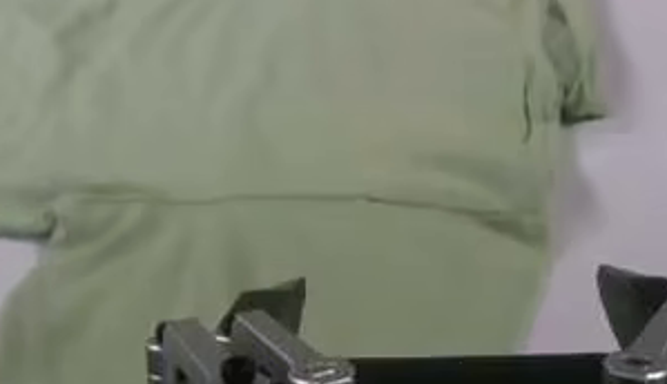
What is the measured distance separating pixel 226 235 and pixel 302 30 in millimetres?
191

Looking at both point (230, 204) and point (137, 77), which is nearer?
point (230, 204)

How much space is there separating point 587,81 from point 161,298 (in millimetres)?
255

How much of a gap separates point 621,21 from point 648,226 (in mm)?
210

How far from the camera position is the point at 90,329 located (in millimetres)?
284

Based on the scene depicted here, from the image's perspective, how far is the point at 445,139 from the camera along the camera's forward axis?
0.366m

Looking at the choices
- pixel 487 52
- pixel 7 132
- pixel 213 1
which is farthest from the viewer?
pixel 213 1

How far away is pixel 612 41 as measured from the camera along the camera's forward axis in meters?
0.445

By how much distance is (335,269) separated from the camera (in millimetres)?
302

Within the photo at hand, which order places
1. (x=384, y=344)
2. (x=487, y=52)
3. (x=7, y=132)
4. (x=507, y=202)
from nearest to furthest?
(x=384, y=344) < (x=507, y=202) < (x=7, y=132) < (x=487, y=52)

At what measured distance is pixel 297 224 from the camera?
323 millimetres

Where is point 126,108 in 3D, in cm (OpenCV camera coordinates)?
(-10.6, -4.4, 40.1)

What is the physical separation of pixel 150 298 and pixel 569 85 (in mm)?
246

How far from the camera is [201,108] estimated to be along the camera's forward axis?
0.399m

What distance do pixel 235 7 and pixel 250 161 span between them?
17.4cm

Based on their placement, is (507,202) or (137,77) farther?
(137,77)

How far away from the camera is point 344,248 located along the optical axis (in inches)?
12.23

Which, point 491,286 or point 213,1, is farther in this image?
point 213,1

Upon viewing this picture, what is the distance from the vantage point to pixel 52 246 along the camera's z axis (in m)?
0.319

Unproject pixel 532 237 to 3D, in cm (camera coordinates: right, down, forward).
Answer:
(8.5, 2.0, 31.0)

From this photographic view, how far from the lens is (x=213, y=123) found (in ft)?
1.269

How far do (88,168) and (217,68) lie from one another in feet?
0.342

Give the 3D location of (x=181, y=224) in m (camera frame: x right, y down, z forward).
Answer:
(-0.063, 0.013, 0.327)
